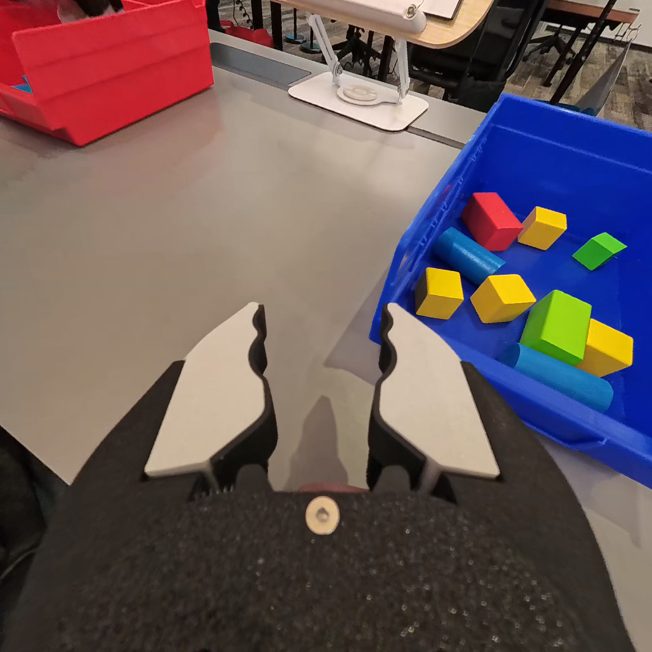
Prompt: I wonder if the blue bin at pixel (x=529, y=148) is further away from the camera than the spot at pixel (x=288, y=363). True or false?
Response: true

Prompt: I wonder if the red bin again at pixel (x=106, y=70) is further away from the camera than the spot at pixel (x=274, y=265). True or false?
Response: true

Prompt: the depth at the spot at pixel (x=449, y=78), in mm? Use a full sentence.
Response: Relative to the camera, the spot at pixel (x=449, y=78) sits at a depth of 1329 mm.

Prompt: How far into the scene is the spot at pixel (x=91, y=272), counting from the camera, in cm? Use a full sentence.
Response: Relative to the camera, the spot at pixel (x=91, y=272) sits at a depth of 24.2 cm.

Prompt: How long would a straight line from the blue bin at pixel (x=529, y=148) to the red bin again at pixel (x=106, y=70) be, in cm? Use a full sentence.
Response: The estimated distance from the red bin again at pixel (x=106, y=70) to the blue bin at pixel (x=529, y=148) is 49.6 cm.

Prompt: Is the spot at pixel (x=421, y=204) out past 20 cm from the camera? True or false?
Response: true

